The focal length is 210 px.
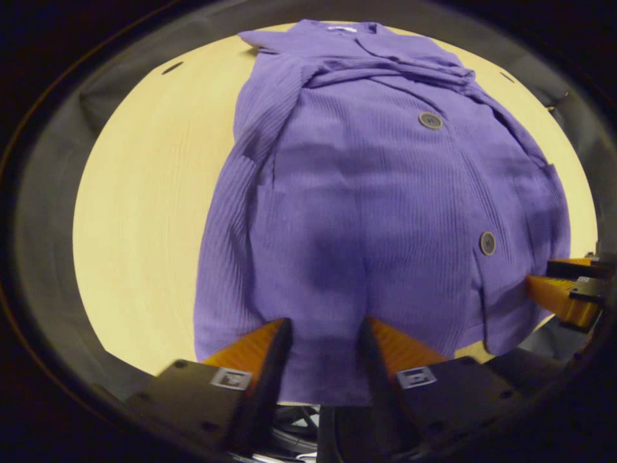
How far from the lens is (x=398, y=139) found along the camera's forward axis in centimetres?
14.2

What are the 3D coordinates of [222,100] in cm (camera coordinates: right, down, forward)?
(-11.5, -19.2, 19.7)

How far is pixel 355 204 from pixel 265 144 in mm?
88

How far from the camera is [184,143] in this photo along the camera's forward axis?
0.645ft

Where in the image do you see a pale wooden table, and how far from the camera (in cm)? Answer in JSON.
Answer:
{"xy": [151, 193], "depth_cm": 19.1}

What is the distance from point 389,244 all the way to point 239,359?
125 millimetres

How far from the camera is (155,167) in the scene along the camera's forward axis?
0.195 metres

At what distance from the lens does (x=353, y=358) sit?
11.9 cm

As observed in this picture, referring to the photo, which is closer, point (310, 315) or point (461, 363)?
point (461, 363)

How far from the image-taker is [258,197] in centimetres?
14.5

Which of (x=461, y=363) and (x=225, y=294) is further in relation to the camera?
(x=225, y=294)

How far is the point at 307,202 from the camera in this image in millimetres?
140

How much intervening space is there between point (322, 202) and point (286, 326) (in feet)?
0.322

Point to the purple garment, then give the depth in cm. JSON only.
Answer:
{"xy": [376, 193], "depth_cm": 13.9}

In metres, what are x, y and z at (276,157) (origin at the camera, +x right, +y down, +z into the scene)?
(-0.026, -0.067, 0.152)

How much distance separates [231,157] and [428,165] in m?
0.151

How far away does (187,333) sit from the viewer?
0.169 metres

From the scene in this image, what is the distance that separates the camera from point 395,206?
5.34 inches

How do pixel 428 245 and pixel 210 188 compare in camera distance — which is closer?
pixel 428 245
